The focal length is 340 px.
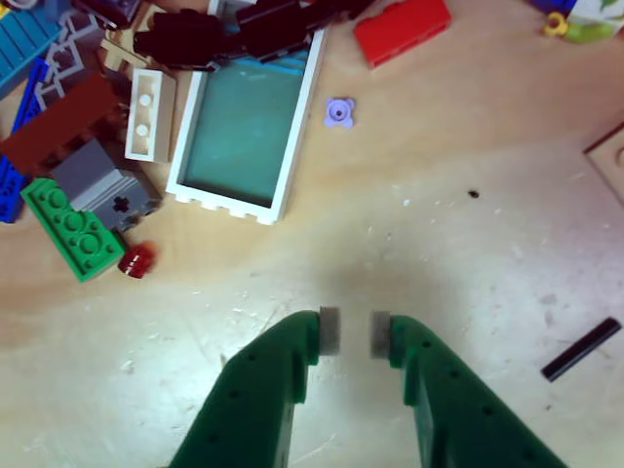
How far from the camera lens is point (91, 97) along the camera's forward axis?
0.155 meters

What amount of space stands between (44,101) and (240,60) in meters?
0.099

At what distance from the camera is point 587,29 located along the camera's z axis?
0.472 feet

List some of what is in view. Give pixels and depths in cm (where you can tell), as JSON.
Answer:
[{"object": "grey brick", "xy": [102, 185]}, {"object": "green brick", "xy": [60, 225], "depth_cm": 16.7}, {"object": "teal pane", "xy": [246, 137], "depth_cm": 16.3}, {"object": "small lilac stud", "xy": [339, 113]}, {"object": "red brick", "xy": [402, 28], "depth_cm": 15.0}, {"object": "thin black rod", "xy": [580, 350], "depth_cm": 15.1}]

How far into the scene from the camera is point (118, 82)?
162 mm

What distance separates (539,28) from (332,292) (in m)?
0.153

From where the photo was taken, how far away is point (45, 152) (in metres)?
0.158

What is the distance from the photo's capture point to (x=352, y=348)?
0.163m

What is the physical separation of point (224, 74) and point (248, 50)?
1.9 centimetres

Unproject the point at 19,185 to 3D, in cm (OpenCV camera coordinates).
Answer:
(-14.8, -2.7, 17.2)

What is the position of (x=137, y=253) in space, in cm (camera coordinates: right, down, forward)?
(-8.5, 0.8, 16.8)

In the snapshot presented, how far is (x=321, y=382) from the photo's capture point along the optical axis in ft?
0.540

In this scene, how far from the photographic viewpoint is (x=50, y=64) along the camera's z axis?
0.165 metres

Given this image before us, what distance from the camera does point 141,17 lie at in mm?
163

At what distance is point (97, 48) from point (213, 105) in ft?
0.208
